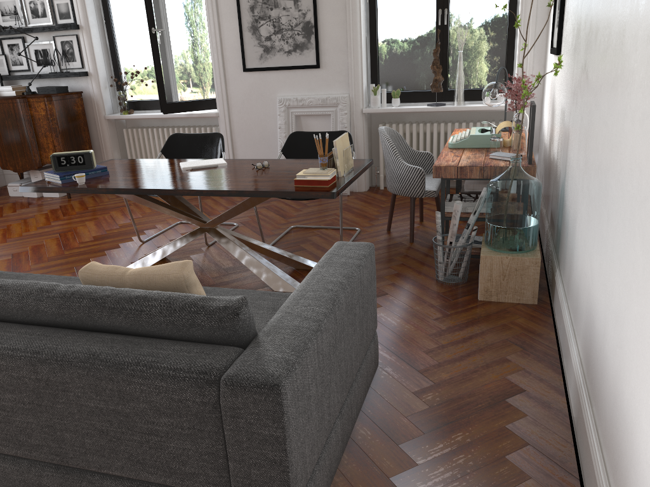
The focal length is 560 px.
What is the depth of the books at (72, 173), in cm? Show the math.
Endpoints: (45, 176), (107, 169)
True span ~ 43.9 cm
Apparent span = sqrt((107 - 45)**2 + (176 - 169)**2) = 62 px
Distance = focal length * true span / apparent span = 560 * 43.9 / 62 = 396.5 cm
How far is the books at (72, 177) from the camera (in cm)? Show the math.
Endpoints: (44, 175), (108, 174)
True span ~ 45.4 cm
Apparent span = sqrt((108 - 44)**2 + (175 - 174)**2) = 64 px
Distance = focal length * true span / apparent span = 560 * 45.4 / 64 = 397.2 cm
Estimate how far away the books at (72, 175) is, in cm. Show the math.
Endpoints: (44, 178), (108, 171)
True span ~ 45.0 cm
Apparent span = sqrt((108 - 44)**2 + (178 - 171)**2) = 64 px
Distance = focal length * true span / apparent span = 560 * 45.0 / 64 = 393.8 cm
